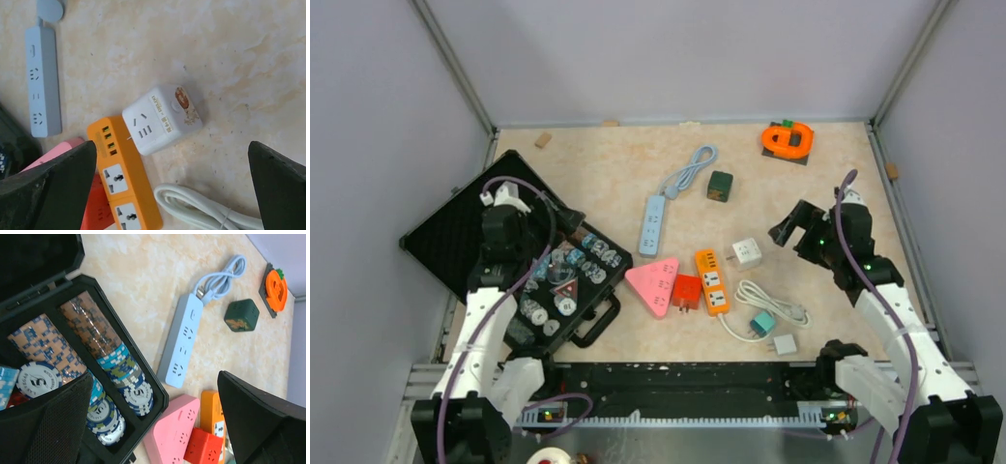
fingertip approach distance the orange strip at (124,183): 4.9 cm
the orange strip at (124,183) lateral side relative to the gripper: Left
